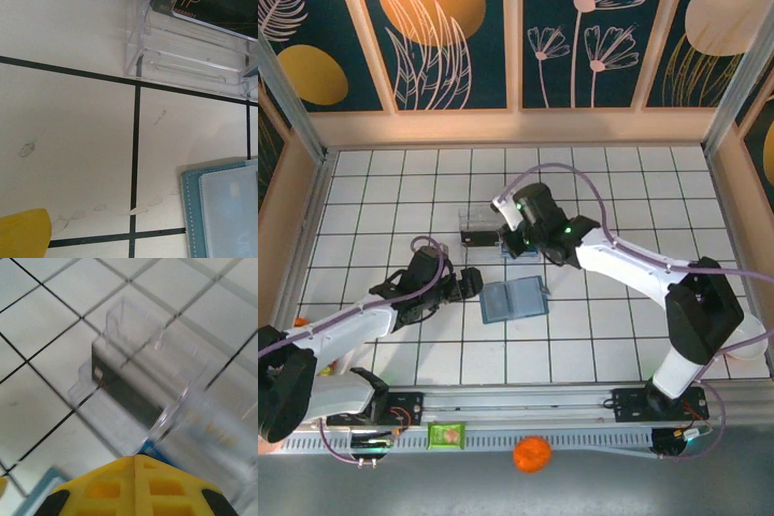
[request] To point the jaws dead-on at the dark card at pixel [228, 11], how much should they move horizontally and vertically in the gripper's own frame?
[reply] Adjust 4.1cm to the right and 8.1cm up.
